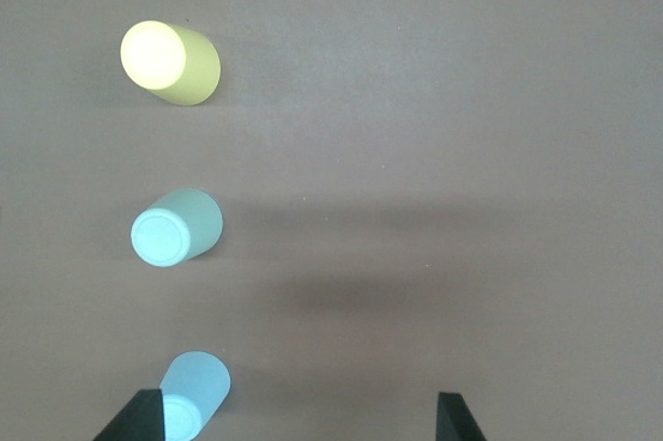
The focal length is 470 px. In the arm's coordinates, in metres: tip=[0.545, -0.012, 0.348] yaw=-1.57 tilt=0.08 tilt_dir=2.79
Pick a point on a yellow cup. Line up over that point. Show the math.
Yellow cup: at (169, 61)
Going straight down, the gripper lands at: (331, 228)
Error right in the picture ≈ -0.131 m
Error up in the picture ≈ 0.161 m
Picture right, in the arm's axes = (cos(yaw), sin(yaw)) = (cos(-1.57), sin(-1.57)) = (0.001, -1.000)
Picture up, in the arm's axes = (-sin(yaw), cos(yaw)) = (1.000, 0.001)
Move = error right × picture right + error up × picture up = -0.131 × (0.001, -1.000) + 0.161 × (1.000, 0.001) = (0.161, 0.131) m
Target = tip + move = (0.545, -0.012) + (0.161, 0.131) = (0.706, 0.119) m
Distance to move = √(0.161² + 0.131²) = 0.208 m
Lined up already (within 0.02 m)? 0.208 ≥ 0.02, so no
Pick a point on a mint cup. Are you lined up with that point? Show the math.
Mint cup: at (176, 227)
Going straight down, the gripper lands at: (331, 228)
Error right in the picture ≈ -0.139 m
Error up in the picture ≈ 0.018 m
Picture right, in the arm's axes = (cos(yaw), sin(yaw)) = (cos(-1.57), sin(-1.57)) = (0.001, -1.000)
Picture up, in the arm's axes = (-sin(yaw), cos(yaw)) = (1.000, 0.001)
Move = error right × picture right + error up × picture up = -0.139 × (0.001, -1.000) + 0.018 × (1.000, 0.001) = (0.018, 0.139) m
Target = tip + move = (0.545, -0.012) + (0.018, 0.139) = (0.563, 0.127) m
Distance to move = √(0.018² + 0.139²) = 0.140 m
Lined up (within 0.02 m)? 0.140 ≥ 0.02, so no
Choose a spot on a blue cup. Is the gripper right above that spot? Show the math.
Blue cup: at (193, 394)
Going straight down, the gripper lands at: (331, 228)
Error right in the picture ≈ -0.144 m
Error up in the picture ≈ -0.162 m
Picture right, in the arm's axes = (cos(yaw), sin(yaw)) = (cos(-1.57), sin(-1.57)) = (0.001, -1.000)
Picture up, in the arm's axes = (-sin(yaw), cos(yaw)) = (1.000, 0.001)
Move = error right × picture right + error up × picture up = -0.144 × (0.001, -1.000) + (-0.162) × (1.000, 0.001) = (-0.162, 0.144) m
Target = tip + move = (0.545, -0.012) + (-0.162, 0.144) = (0.383, 0.132) m
Distance to move = √((-0.162)² + 0.144²) = 0.217 m
Lined up (within 0.02 m)? 0.217 ≥ 0.02, so no
